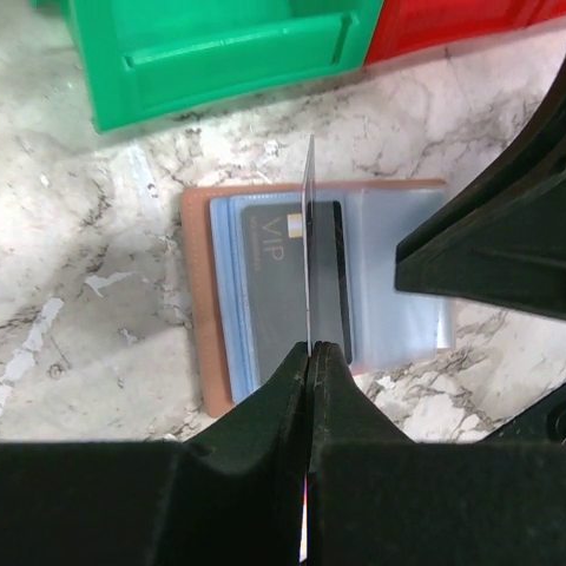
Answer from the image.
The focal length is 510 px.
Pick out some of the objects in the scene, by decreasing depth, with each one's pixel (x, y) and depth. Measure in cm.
- gray VIP card: [274, 235], 23.8 cm
- green plastic bin: [142, 59], 16.8 cm

